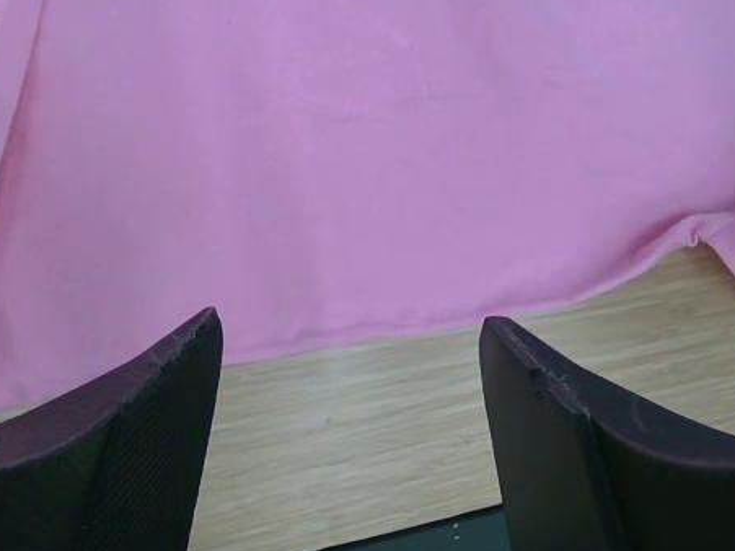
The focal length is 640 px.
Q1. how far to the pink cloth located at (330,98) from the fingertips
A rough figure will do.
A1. My estimate: 21 centimeters.

